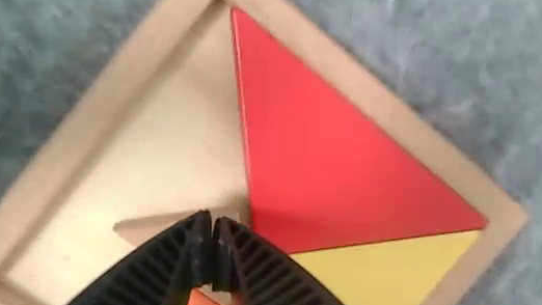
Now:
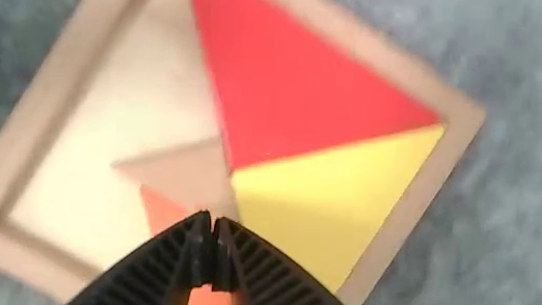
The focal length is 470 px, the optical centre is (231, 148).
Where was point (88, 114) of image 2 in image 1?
[109, 173]
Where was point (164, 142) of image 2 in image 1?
[187, 210]
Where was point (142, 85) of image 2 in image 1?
[171, 148]
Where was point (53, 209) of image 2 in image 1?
[58, 271]
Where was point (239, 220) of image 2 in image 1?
hidden
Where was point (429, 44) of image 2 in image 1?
[477, 133]
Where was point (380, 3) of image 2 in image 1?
[433, 86]
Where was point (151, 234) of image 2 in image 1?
out of view
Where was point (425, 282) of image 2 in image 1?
out of view
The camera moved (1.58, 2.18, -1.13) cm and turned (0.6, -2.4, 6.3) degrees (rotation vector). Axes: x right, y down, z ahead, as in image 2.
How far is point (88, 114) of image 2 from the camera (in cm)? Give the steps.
In image 1: (109, 173)
Lens distortion: small
Corrected for the turn = (109, 173) rotated by (-0.6, 2.4, -6.3) degrees = (133, 190)
Shift in y = 190 - 114 = 76 px
Pixels from centre = 190 - 148 = 42 px
Depth = (focal length * move down - pixels from centre * move ahead) / shift = (470 * 2.18 - 42 * (-1.13)) / 76 = (1024.6 - (-47.46)) / 76 = 1072.06 / 76 = 14.1 cm
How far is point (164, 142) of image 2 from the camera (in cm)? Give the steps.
In image 1: (187, 210)
Lens distortion: small
Corrected for the turn = (187, 210) rotated by (-0.6, 2.4, -6.3) degrees = (214, 218)
Shift in y = 218 - 142 = 76 px
Pixels from centre = 218 - 148 = 70 px
Depth = (focal length * move down - pixels from centre * move ahead) / shift = (470 * 2.18 - 70 * (-1.13)) / 76 = (1024.6 - (-79.1)) / 76 = 1103.7 / 76 = 14.5 cm
